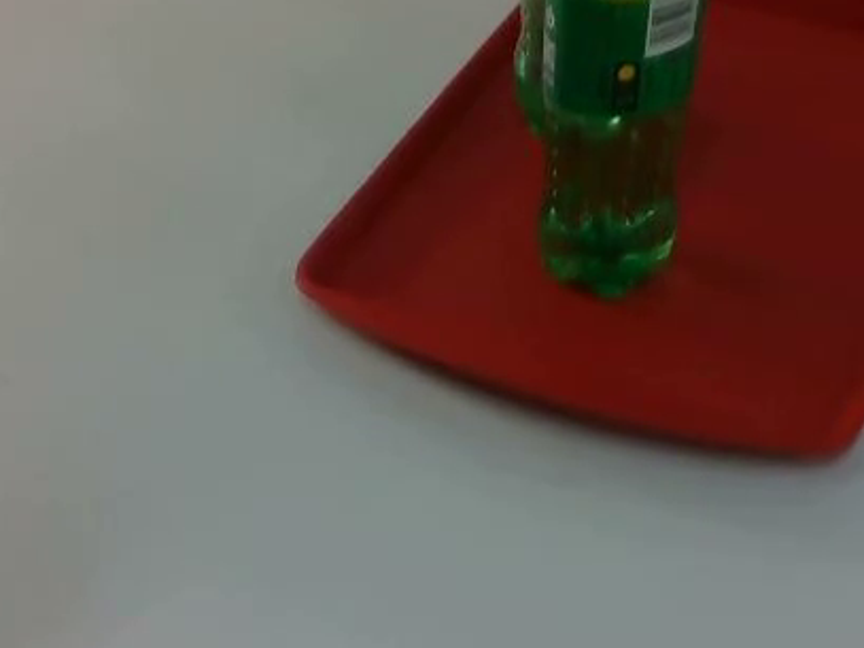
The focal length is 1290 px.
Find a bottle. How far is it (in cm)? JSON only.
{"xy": [623, 11], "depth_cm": 48.0}
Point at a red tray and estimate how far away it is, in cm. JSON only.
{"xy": [850, 81], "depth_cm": 68.4}
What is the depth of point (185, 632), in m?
0.480
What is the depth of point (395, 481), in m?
0.522
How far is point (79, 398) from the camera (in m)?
0.564
